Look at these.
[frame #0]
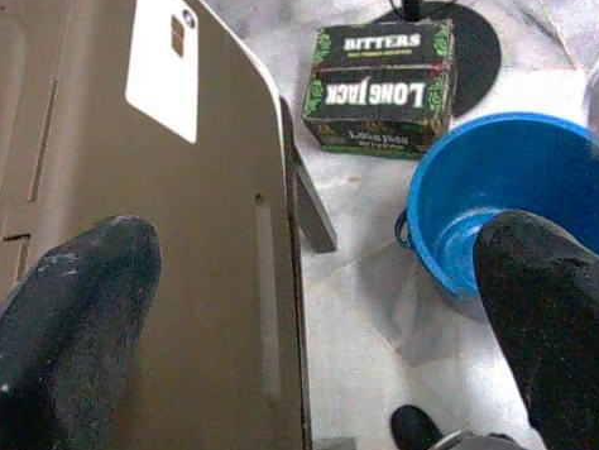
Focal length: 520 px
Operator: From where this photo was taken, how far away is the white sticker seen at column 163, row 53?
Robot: 270 millimeters.
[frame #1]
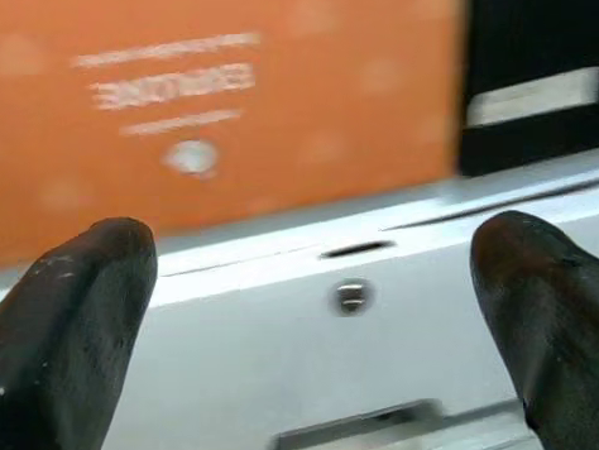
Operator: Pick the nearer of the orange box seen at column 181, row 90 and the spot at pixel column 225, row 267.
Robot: The orange box seen at column 181, row 90.
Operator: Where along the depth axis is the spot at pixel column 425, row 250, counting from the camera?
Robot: 297 millimeters.
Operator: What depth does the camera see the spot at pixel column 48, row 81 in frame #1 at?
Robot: 221 millimeters.
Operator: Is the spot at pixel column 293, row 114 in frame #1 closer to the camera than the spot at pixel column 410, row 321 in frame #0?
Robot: Yes.
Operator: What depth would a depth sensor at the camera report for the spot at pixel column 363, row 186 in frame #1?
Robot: 282 millimeters.
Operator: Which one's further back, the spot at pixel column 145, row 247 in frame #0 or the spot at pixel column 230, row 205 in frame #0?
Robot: The spot at pixel column 230, row 205 in frame #0.
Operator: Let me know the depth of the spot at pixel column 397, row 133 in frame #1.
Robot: 270 millimeters.
